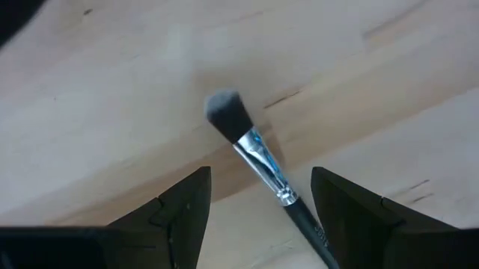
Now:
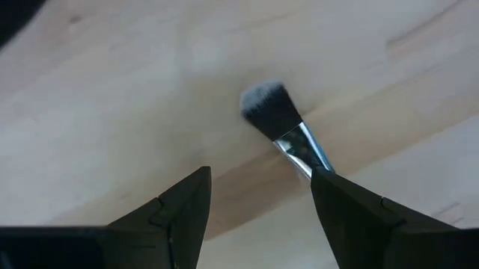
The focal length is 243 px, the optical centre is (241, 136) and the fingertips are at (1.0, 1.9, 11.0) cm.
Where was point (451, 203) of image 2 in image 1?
[422, 180]
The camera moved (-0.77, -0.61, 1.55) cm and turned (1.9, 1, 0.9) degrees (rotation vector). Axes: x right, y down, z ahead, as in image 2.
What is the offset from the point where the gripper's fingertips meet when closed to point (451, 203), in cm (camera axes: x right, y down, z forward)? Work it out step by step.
Same point in image 1: (422, 180)
Lens distortion: small
Corrected for the turn = (422, 180) rotated by (-1.9, -1, -0.9) degrees = (417, 185)
Shift in x = 417 - 451 = -34 px
Pixels from centre = 417 - 241 = 176 px
Depth = (focal length * move right - pixels from centre * move ahead) / shift = (243 * (-0.77) - 176 * 1.55) / (-34) = (-187.11 - 272.8) / (-34) = -459.91 / (-34) = 13.5 cm
Right of the camera ≈ 11.9 cm
Down from the camera ≈ 3.8 cm
From the fingertips = (right, down, depth) - fingertips = (11.9, 3.8, 13.5) - (1.0, 1.9, 11.0) = (10.9, 1.9, 2.5) cm
Between the fingers? no
